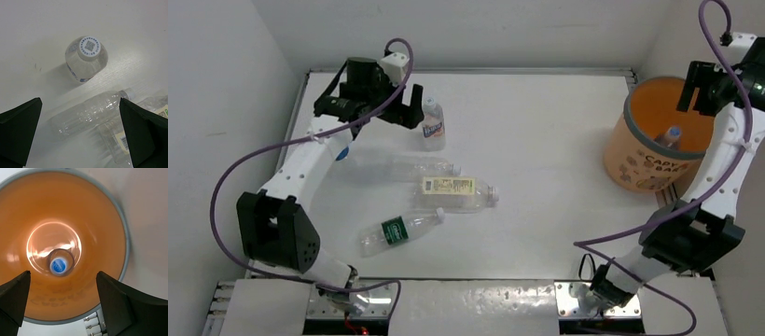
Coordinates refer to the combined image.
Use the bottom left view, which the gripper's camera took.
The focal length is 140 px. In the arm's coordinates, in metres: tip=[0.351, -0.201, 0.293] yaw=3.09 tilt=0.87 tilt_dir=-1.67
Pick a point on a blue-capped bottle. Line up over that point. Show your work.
Blue-capped bottle: at (58, 265)
Going straight down, the gripper lands at: (58, 261)
Offset right in the picture ≈ -0.001 m
Offset up in the picture ≈ -0.011 m
Picture right, in the arm's axes = (cos(yaw), sin(yaw)) = (cos(3.09), sin(3.09)) = (-0.999, 0.052)
Picture up, in the arm's axes = (-sin(yaw), cos(yaw)) = (-0.052, -0.999)
Move = offset right * picture right + offset up * picture up = -0.001 * (-0.999, 0.052) + (-0.011) * (-0.052, -0.999) = (0.002, 0.011) m
Goal = tip + move = (0.351, -0.201) + (0.002, 0.011) = (0.353, -0.190) m
Length of the move = sqrt(0.002^2 + 0.011^2) = 0.011 m
Lined up before moving (within 0.02 m)? 0.011 < 0.02, so yes
